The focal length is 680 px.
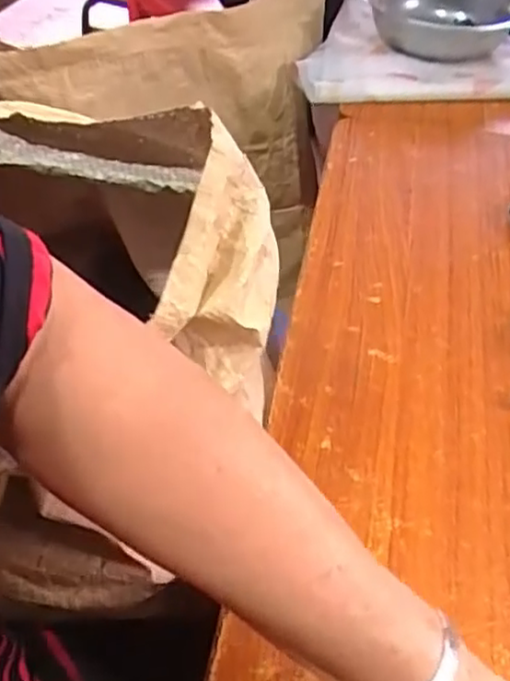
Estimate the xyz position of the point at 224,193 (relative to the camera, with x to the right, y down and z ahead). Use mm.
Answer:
(-16, -75, 339)

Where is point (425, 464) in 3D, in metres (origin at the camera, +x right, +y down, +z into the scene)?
(0.112, 0.081, 0.448)

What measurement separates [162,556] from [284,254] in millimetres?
688

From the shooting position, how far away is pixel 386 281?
55.2cm

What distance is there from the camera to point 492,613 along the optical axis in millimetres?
385

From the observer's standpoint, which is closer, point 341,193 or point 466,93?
point 341,193

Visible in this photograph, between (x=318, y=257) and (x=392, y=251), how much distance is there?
64 mm

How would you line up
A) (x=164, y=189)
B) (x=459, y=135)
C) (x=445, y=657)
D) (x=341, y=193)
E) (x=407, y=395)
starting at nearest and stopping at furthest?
(x=445, y=657) < (x=164, y=189) < (x=407, y=395) < (x=341, y=193) < (x=459, y=135)

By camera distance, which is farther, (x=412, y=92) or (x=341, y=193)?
(x=412, y=92)

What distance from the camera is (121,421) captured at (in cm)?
25.5

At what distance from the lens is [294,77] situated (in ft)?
2.582

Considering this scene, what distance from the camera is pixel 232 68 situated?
29.53 inches

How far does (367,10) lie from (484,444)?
0.607m

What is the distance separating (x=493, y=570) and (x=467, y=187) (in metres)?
0.367

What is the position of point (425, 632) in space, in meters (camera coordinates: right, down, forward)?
(0.063, 0.107, 0.255)

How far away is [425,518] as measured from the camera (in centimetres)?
42.2

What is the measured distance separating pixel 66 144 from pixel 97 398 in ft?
0.765

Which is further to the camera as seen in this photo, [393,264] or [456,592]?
[393,264]

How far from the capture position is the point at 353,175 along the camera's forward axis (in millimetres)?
635

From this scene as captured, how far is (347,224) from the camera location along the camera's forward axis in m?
0.599

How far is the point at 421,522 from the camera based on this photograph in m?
0.420

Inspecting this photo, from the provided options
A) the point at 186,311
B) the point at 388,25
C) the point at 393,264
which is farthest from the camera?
the point at 388,25

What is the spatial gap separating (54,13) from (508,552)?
1.783 metres
